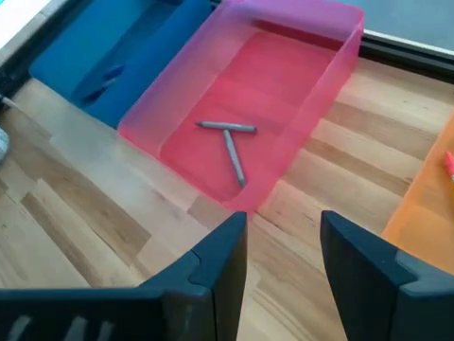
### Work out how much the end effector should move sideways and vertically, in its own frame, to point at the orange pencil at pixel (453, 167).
right by 17 cm, then down by 4 cm

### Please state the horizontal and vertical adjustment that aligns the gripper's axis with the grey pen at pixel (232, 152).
left by 4 cm, then down by 5 cm

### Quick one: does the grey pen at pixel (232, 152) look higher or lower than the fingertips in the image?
higher

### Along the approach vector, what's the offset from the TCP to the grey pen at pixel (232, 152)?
25 cm

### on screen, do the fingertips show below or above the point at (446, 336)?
above

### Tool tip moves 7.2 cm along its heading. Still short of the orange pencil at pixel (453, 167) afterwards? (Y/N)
Y

